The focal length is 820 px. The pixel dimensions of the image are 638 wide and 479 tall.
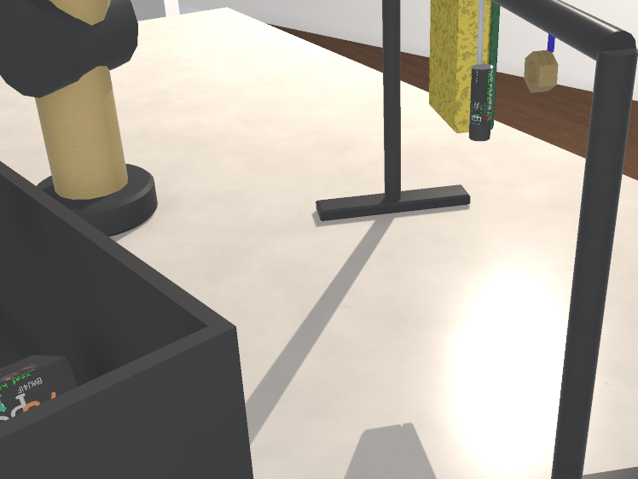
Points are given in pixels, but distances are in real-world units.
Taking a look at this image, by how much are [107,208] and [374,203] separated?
27.2 centimetres

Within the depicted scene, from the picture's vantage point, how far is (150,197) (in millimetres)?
865

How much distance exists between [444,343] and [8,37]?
486mm

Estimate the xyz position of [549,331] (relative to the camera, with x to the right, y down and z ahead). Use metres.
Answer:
(0.184, 0.073, 0.652)

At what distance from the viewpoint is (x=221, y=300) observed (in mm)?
718

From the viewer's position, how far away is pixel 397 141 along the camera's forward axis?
825 millimetres

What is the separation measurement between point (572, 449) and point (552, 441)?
88 mm

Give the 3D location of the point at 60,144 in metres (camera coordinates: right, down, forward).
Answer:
(-0.256, -0.094, 0.814)

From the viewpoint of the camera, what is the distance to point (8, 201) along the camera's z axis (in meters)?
0.56

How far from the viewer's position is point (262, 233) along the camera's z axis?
829 millimetres

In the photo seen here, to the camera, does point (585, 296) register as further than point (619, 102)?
Yes

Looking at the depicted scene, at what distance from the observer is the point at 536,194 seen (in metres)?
0.88

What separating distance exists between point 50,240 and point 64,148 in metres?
0.33

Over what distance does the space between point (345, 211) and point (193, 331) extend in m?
0.47

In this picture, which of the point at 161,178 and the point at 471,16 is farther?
the point at 161,178

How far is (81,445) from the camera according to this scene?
0.34 metres

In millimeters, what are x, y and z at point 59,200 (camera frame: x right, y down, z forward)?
(-266, -40, 841)

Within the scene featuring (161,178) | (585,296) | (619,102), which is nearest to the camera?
(619,102)

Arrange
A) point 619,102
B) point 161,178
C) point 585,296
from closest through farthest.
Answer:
1. point 619,102
2. point 585,296
3. point 161,178

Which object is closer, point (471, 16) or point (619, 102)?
point (619, 102)

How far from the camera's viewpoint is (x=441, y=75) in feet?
2.06

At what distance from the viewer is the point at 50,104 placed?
796mm

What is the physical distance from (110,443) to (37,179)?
701 millimetres
